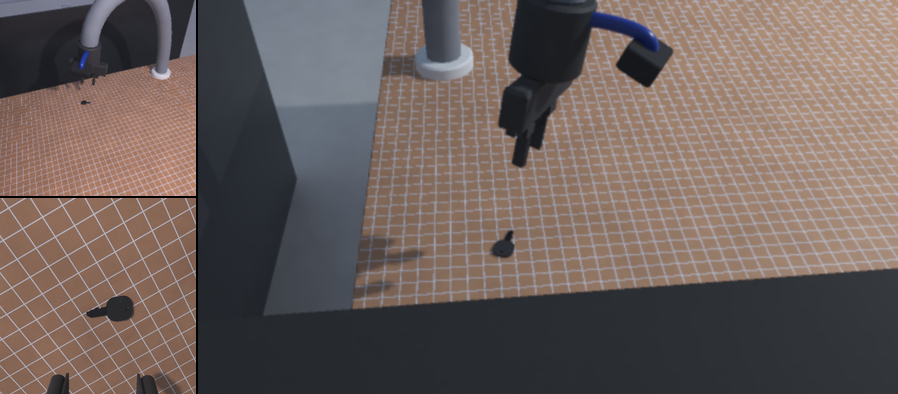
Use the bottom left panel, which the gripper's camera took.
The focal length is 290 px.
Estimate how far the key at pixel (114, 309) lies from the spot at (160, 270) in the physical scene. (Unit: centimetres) 5.5cm.
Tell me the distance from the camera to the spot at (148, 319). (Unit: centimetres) 27.8cm.
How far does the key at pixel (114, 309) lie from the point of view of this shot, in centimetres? 26.7cm.
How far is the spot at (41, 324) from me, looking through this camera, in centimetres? 26.7cm.
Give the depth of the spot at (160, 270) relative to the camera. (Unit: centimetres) 26.0cm.
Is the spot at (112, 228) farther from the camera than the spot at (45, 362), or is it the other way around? The spot at (45, 362).
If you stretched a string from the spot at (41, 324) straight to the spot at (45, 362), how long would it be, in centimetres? 4.0cm.
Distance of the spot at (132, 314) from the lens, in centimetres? 27.4cm.
